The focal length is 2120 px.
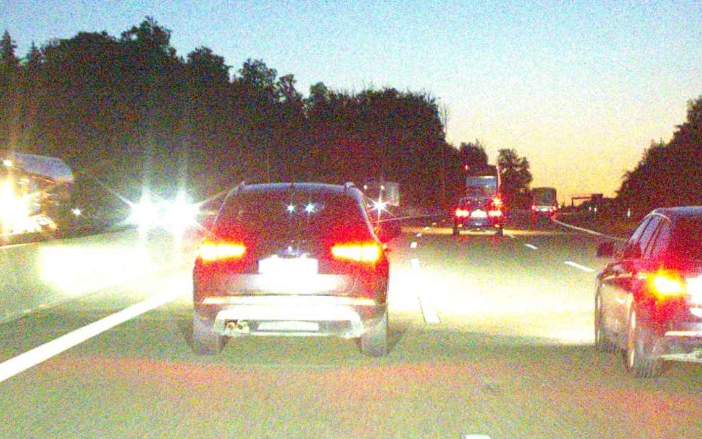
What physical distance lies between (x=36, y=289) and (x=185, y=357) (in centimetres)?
699

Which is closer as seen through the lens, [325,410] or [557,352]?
[325,410]

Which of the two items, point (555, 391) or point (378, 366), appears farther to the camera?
point (378, 366)

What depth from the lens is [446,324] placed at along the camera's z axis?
78.6 feet

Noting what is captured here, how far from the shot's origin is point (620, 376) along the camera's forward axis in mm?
17385

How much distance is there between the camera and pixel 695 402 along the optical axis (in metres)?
15.4

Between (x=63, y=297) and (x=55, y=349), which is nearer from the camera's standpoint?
(x=55, y=349)

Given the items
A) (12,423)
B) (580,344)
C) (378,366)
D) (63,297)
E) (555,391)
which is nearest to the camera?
(12,423)

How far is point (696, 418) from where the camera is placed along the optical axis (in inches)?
566

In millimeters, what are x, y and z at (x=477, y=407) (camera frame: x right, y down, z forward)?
(896, 1317, 14962)

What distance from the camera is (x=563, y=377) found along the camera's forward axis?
17419 millimetres

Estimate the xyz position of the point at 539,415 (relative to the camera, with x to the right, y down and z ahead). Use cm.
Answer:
(129, 133, 1445)

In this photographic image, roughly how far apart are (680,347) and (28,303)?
36.4 ft

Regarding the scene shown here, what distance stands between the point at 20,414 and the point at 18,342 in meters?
6.30

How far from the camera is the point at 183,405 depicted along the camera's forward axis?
1496 centimetres

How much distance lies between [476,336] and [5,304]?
5.31m

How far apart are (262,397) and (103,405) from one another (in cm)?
138

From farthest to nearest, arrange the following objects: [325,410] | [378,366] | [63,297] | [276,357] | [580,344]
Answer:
[63,297] > [580,344] > [276,357] > [378,366] > [325,410]

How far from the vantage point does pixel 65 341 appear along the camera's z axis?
806 inches

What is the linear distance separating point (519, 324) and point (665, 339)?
7980mm

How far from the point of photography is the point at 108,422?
13.8 metres

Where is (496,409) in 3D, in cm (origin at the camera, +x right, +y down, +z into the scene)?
(101, 132, 1481)

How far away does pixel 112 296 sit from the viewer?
28.8 metres
